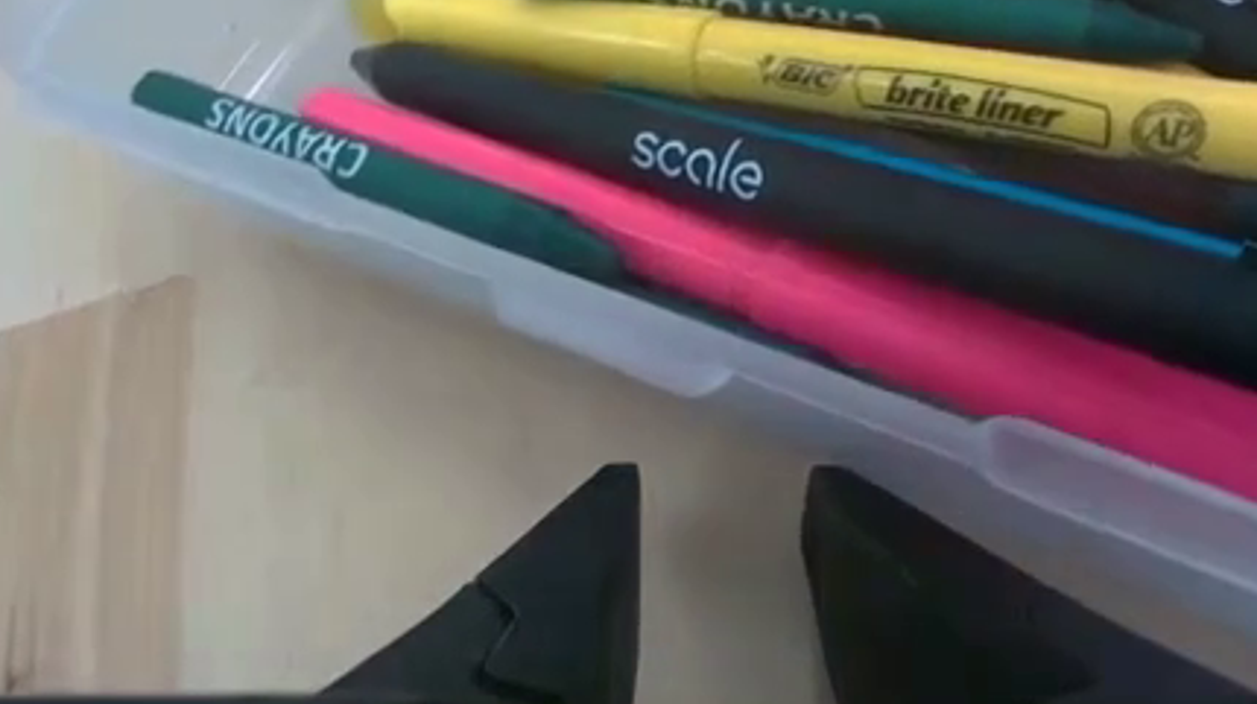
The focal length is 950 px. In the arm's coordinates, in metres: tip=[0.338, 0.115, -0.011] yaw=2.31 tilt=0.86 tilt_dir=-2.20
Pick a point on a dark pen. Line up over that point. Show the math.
Dark pen: pixel (875, 217)
Where the gripper would land: (737, 515)
Error right in the picture ≈ 0.019 m
Error up in the picture ≈ 0.021 m
Picture right, in the arm's axes = (cos(yaw), sin(yaw)) = (cos(2.31), sin(2.31)) = (-0.674, 0.739)
Picture up, in the arm's axes = (-sin(yaw), cos(yaw)) = (-0.739, -0.674)
Move = error right × picture right + error up × picture up = 0.019 × (-0.674, 0.739) + 0.021 × (-0.739, -0.674) = (-0.028, 0.000) m
Target = tip + move = (0.338, 0.115) + (-0.028, 0.000) = (0.310, 0.115) m
Distance to move = √((-0.028)² + 0.000²) = 0.028 m
Already lined up (within 0.02 m)? 0.028 ≥ 0.02, so no
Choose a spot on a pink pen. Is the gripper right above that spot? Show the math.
Pink pen: pixel (875, 319)
Where the gripper would land: (737, 515)
Error right in the picture ≈ 0.018 m
Error up in the picture ≈ 0.012 m
Picture right, in the arm's axes = (cos(yaw), sin(yaw)) = (cos(2.31), sin(2.31)) = (-0.674, 0.739)
Picture up, in the arm's axes = (-sin(yaw), cos(yaw)) = (-0.739, -0.674)
Move = error right × picture right + error up × picture up = 0.018 × (-0.674, 0.739) + 0.012 × (-0.739, -0.674) = (-0.021, 0.005) m
Target = tip + move = (0.338, 0.115) + (-0.021, 0.005) = (0.317, 0.120) m
Distance to move = √((-0.021)² + 0.005²) = 0.022 m
Lined up (within 0.02 m)? 0.022 ≥ 0.02, so no
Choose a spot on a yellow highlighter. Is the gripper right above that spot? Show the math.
Yellow highlighter: pixel (890, 94)
Where the gripper would land: (737, 515)
Error right in the picture ≈ 0.022 m
Error up in the picture ≈ 0.034 m
Picture right, in the arm's axes = (cos(yaw), sin(yaw)) = (cos(2.31), sin(2.31)) = (-0.674, 0.739)
Picture up, in the arm's axes = (-sin(yaw), cos(yaw)) = (-0.739, -0.674)
Move = error right × picture right + error up × picture up = 0.022 × (-0.674, 0.739) + 0.034 × (-0.739, -0.674) = (-0.040, -0.007) m
Target = tip + move = (0.338, 0.115) + (-0.040, -0.007) = (0.298, 0.108) m
Distance to move = √((-0.040)² + (-0.007)²) = 0.041 m
Lined up (within 0.02 m)? 0.041 ≥ 0.02, so no
